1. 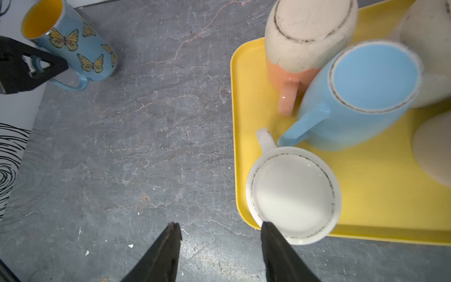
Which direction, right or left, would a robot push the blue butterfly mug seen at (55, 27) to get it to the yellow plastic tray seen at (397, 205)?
right

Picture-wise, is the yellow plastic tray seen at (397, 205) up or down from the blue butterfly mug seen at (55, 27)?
down

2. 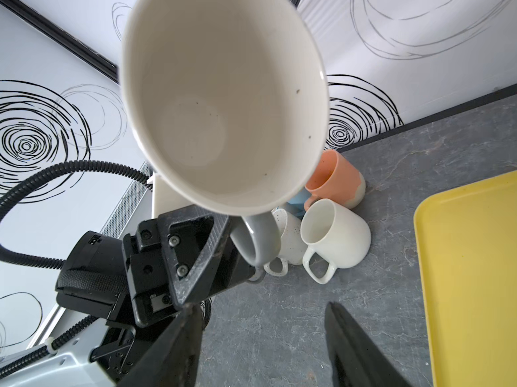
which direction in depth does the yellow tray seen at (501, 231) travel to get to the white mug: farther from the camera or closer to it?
farther

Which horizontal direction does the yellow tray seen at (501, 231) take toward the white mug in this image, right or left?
left

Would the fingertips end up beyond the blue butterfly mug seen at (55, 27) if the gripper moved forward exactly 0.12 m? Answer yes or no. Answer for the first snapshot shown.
No.

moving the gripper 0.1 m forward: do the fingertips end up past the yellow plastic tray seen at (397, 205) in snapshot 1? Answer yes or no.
Yes.

